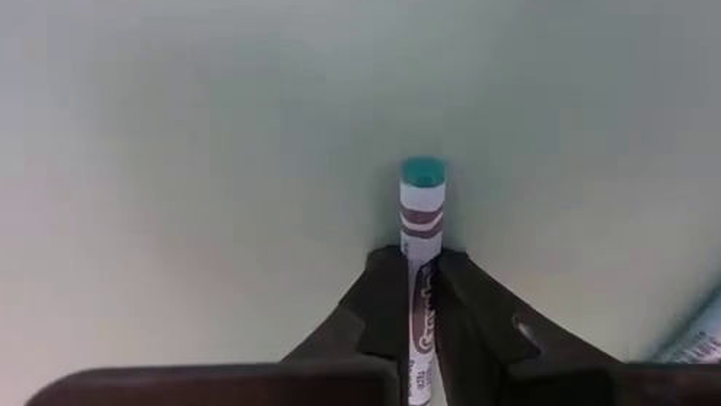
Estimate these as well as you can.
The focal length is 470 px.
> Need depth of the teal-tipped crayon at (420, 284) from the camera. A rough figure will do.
Approximately 8 cm
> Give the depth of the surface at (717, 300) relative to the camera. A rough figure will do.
Approximately 10 cm
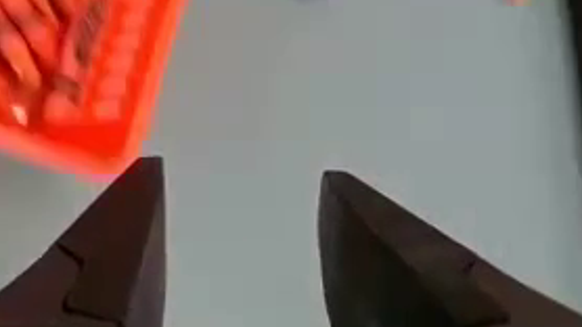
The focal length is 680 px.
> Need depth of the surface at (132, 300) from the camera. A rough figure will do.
Approximately 8 cm
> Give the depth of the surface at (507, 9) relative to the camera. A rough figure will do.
Approximately 37 cm
